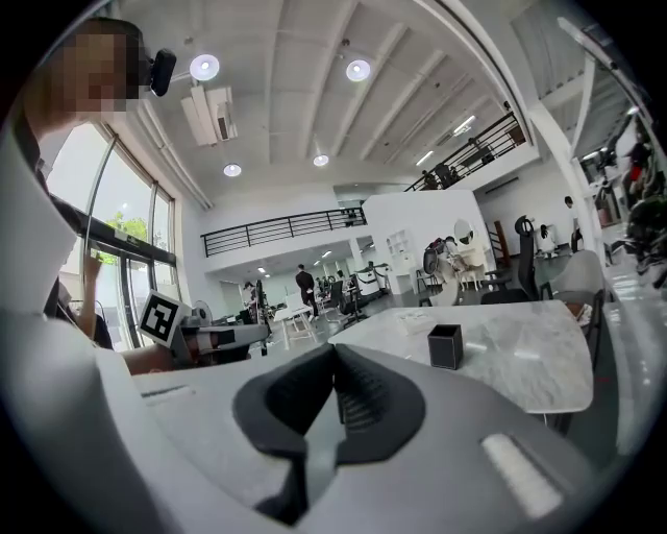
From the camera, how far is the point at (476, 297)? 2.37 m.
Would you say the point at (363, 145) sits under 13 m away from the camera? Yes.
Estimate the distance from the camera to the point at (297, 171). 5.86 m.
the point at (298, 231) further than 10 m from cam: No.
